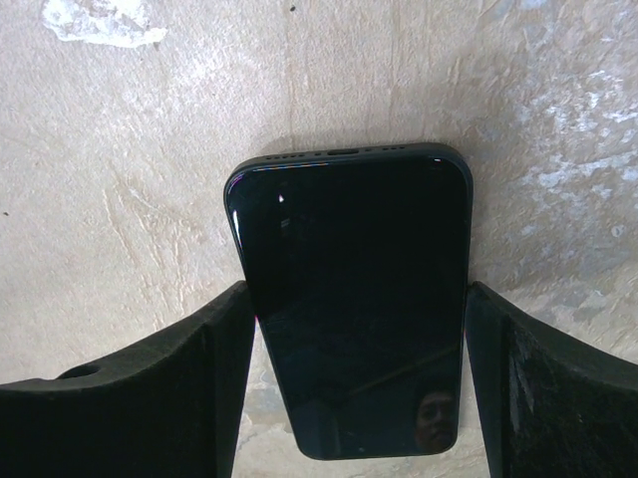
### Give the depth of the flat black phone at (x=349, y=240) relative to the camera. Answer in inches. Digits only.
5.1

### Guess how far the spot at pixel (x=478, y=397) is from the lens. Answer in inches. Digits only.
4.9

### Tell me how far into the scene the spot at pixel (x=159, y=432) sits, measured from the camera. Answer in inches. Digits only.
3.1

